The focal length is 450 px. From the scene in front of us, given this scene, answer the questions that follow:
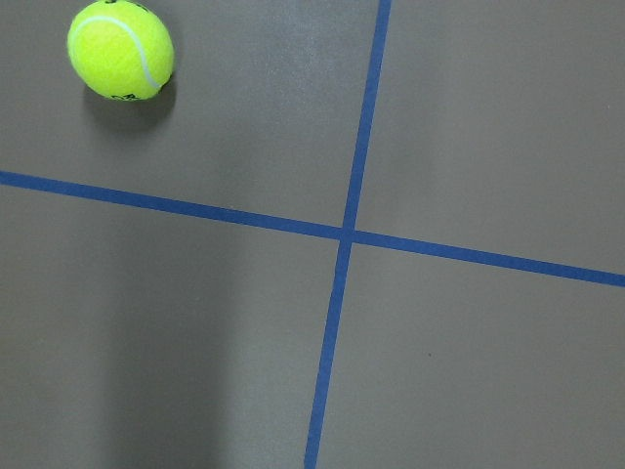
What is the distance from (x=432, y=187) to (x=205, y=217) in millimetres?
184

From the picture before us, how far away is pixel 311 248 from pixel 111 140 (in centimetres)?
17.7

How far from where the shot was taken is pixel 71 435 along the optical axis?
1.129 ft

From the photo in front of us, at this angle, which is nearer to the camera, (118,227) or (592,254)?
(118,227)

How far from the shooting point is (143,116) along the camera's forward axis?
35.2 cm

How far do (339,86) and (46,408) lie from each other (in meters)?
0.339

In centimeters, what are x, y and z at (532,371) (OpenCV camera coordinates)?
(18.2, 11.5, 37.2)

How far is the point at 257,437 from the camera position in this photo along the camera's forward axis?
0.355 meters

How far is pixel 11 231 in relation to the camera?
34.4cm

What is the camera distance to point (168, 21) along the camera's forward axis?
1.161 feet

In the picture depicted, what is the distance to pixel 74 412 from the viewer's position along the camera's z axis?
1.131 feet

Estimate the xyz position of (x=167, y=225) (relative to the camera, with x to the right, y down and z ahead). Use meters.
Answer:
(-0.114, -0.006, 0.353)

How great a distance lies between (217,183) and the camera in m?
0.356

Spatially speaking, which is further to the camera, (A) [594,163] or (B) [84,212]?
(A) [594,163]

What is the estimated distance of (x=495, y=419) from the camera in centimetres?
36.9

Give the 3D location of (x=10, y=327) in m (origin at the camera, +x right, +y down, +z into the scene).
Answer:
(-0.231, 0.072, 0.342)

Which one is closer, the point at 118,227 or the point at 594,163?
the point at 118,227

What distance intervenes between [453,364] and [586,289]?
12.9 cm

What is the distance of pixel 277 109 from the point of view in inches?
14.17

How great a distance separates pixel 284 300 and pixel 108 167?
0.563 feet

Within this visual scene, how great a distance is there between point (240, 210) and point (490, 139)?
8.40 inches
